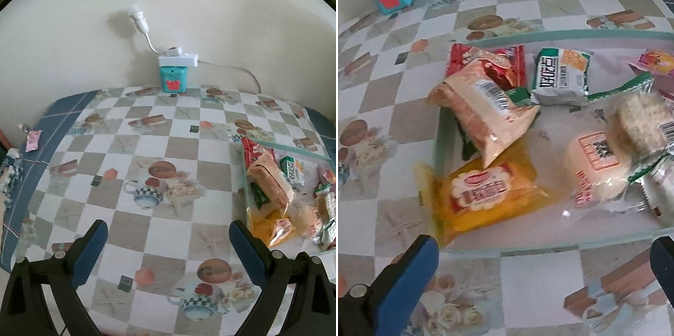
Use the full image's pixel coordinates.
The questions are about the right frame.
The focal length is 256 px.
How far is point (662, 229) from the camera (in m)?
0.206
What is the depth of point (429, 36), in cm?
34.0
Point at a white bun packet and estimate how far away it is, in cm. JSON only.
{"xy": [592, 164], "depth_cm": 18.4}
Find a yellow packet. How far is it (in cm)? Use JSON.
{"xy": [484, 193], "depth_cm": 17.5}
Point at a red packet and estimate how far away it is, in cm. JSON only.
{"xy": [492, 59], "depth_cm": 24.8}
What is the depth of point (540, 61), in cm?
25.7
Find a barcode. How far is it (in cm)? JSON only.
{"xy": [492, 95], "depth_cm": 19.3}
